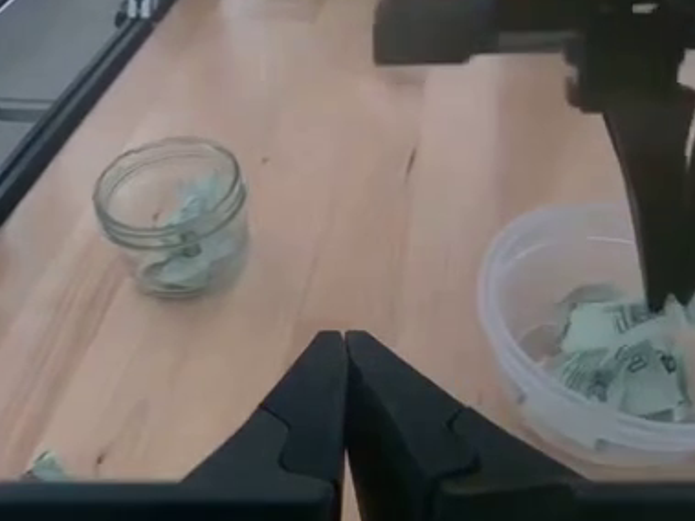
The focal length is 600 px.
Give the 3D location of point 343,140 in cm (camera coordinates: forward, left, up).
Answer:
(37.3, 0.3, 7.5)

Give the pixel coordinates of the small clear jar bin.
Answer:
[171,213]

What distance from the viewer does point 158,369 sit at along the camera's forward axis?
10.15 inches

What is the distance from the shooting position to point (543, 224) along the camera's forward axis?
0.247 meters

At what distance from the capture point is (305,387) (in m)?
0.078

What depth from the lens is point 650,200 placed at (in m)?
0.184

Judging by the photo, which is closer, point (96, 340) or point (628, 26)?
point (628, 26)

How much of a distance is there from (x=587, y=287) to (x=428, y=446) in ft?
0.708

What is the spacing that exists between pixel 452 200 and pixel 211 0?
0.334 m

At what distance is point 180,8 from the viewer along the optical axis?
1.713 ft

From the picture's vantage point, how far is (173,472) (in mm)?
225

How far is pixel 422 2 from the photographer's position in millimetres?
168

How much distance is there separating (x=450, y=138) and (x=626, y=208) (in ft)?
0.464

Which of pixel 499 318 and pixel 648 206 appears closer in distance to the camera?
pixel 648 206

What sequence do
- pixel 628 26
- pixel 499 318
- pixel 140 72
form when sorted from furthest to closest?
pixel 140 72 → pixel 499 318 → pixel 628 26

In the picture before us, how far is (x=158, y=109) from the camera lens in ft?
1.333

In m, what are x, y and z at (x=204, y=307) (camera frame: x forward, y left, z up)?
(0.282, 0.070, -0.023)

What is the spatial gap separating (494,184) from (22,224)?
27.1 centimetres
